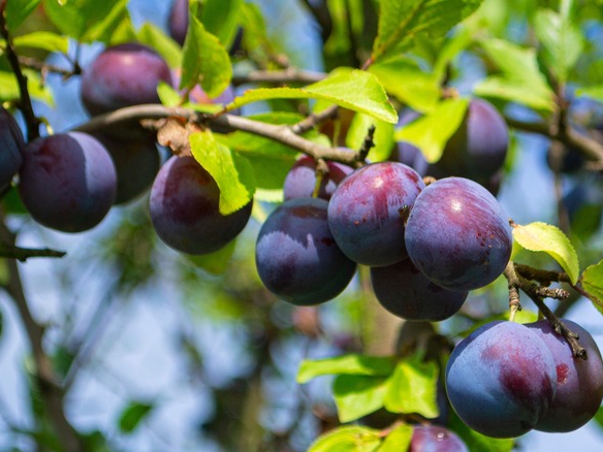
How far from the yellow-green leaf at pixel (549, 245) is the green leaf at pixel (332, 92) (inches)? ~4.2 in
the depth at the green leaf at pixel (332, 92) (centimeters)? About 49.9 cm from the camera.
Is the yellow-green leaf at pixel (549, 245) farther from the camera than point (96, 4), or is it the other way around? Point (96, 4) is farther.
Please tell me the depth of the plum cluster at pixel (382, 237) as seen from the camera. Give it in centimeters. About 47.3 cm.
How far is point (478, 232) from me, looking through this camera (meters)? It's roughly 0.450 m from the lens.
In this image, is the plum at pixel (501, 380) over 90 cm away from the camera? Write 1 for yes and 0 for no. 0
